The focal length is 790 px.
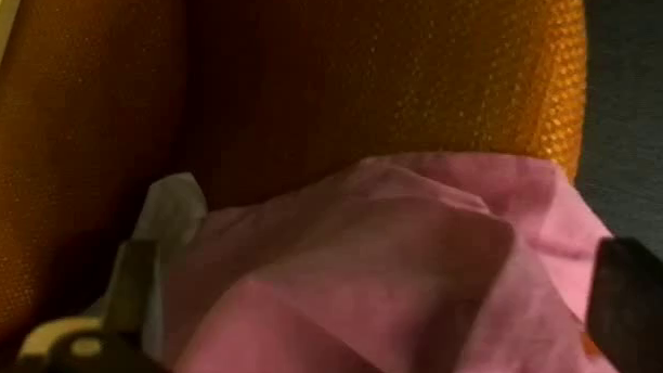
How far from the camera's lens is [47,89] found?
608 mm

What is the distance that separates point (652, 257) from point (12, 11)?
0.307m

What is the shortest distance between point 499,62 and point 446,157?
0.151ft

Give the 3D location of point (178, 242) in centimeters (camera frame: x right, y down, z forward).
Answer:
(-9.3, 3.4, 47.3)

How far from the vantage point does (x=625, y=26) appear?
1197mm

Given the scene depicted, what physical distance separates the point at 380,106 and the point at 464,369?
0.221 m

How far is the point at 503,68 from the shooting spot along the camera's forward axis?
349 millimetres

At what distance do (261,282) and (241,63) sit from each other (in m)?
0.326

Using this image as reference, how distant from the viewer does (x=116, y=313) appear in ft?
0.406

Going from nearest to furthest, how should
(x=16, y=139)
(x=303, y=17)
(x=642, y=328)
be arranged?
(x=642, y=328) < (x=303, y=17) < (x=16, y=139)

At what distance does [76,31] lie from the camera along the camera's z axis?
2.025 feet

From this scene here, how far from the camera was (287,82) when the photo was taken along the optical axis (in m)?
0.465

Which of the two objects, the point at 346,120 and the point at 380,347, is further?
the point at 346,120

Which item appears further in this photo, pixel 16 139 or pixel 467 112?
pixel 16 139

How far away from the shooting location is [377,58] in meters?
0.399

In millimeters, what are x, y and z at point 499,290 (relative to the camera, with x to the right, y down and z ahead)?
(40, 25, 195)

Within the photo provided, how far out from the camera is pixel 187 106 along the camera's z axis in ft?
2.101

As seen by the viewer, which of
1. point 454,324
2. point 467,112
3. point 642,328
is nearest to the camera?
point 642,328

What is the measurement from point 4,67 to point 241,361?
45.1cm

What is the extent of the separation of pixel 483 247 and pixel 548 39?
0.497 ft

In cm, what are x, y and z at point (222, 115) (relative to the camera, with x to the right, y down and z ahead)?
(-7.7, -5.0, 55.1)

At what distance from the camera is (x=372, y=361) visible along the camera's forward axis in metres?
0.214

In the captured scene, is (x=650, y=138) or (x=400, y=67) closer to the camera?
(x=400, y=67)
